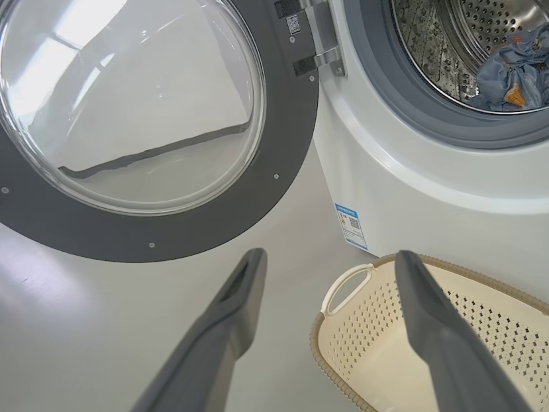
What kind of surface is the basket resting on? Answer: A smooth grey floor
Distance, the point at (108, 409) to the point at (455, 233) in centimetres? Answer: approximately 64.6 centimetres
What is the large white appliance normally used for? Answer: Washing clothes
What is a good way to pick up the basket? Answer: Grip it by the handle
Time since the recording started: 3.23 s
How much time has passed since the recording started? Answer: 3.23 s
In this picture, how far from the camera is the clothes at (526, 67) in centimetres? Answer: approximately 38.7 centimetres
